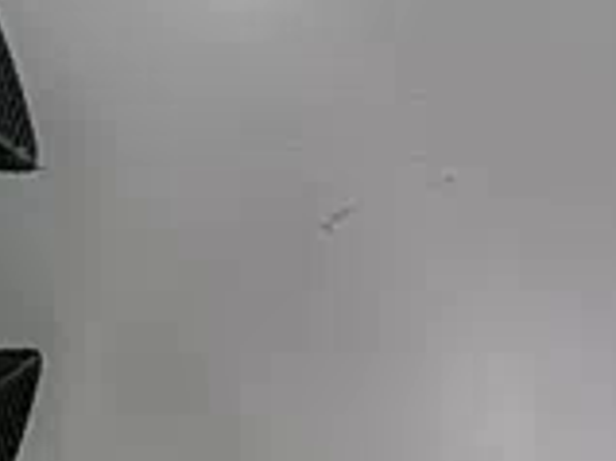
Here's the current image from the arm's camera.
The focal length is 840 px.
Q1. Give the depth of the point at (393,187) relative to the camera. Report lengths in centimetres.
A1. Maybe 30.1 cm.

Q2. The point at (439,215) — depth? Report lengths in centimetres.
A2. Roughly 30.4 cm.

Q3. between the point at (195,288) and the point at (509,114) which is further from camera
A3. It's the point at (509,114).

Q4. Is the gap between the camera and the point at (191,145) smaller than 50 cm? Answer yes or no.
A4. yes

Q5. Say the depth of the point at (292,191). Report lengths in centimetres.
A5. 28.4 cm, roughly.

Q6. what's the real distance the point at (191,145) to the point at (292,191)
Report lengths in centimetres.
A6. Just about 3.7 cm.

